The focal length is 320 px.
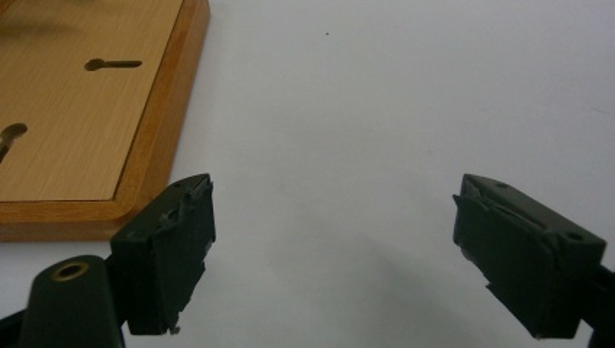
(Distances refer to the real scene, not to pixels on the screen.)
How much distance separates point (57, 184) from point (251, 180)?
0.075 m

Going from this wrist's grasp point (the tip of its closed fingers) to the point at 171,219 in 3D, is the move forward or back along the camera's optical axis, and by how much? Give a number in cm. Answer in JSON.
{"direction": "back", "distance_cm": 4.1}

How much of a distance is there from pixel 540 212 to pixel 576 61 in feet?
0.613

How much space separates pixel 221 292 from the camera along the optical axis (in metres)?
0.119

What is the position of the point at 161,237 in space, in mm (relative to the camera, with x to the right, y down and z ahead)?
(-30, 13, 65)

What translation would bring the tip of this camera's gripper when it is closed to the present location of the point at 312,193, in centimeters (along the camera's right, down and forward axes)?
(-0.6, 0.2, 3.0)

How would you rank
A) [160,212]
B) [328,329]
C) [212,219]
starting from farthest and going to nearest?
1. [328,329]
2. [212,219]
3. [160,212]

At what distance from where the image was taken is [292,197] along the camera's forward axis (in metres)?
0.141

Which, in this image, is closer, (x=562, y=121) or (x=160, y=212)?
(x=160, y=212)

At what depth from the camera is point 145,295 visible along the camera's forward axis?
6.4 centimetres

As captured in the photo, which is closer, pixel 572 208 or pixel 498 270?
pixel 498 270

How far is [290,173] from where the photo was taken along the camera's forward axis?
0.486ft

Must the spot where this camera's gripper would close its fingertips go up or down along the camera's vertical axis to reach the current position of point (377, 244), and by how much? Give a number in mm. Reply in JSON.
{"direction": "down", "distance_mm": 22}

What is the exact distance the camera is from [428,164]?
151mm

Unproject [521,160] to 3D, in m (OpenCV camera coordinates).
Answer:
(0.105, -0.007, 0.153)

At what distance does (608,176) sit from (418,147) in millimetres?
89

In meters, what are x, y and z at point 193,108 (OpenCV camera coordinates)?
(-0.061, -0.036, 0.171)

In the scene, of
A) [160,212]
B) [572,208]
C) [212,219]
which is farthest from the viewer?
[572,208]

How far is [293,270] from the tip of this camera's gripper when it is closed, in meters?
0.036

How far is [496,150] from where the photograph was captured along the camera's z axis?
0.156m

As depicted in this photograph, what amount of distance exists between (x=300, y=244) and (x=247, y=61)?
12.0 centimetres

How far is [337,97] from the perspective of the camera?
175mm

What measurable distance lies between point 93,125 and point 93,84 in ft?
0.090

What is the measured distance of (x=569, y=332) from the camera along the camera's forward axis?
64 millimetres

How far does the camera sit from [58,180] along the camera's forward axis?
0.121m

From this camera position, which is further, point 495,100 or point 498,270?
point 495,100

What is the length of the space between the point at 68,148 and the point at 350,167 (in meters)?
0.121
